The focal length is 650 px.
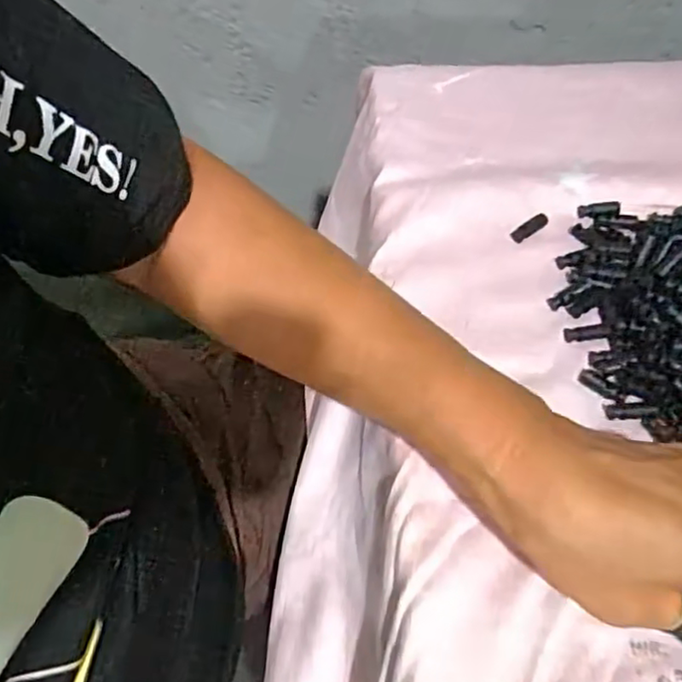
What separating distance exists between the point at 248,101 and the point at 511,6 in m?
0.34

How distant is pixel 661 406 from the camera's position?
34.4cm

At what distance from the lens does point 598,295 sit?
0.38m

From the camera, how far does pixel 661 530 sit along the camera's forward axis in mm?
244

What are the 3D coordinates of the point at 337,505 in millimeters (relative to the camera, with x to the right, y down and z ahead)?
(-3, 104, 410)

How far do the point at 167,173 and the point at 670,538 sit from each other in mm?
255

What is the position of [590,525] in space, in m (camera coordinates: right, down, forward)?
(0.095, 0.071, 0.251)

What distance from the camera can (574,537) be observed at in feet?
0.82

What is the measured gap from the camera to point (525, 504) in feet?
0.84

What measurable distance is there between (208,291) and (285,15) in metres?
0.56

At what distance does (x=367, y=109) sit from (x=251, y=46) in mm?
374

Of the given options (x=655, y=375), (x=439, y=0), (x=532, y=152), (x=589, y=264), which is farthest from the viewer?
(x=439, y=0)

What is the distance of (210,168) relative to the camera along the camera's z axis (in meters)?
0.32

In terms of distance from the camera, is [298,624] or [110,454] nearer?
[110,454]

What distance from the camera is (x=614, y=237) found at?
1.313 ft

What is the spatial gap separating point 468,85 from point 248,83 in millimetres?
427

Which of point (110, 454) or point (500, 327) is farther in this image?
point (500, 327)

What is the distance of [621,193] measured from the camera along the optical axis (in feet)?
1.40

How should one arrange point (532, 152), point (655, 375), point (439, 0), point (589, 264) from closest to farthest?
point (655, 375) → point (589, 264) → point (532, 152) → point (439, 0)

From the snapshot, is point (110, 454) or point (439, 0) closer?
point (110, 454)

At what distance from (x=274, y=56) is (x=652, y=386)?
633 mm

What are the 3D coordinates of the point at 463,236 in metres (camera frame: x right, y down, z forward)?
(0.076, -0.065, 0.408)

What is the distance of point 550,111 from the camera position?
469 millimetres
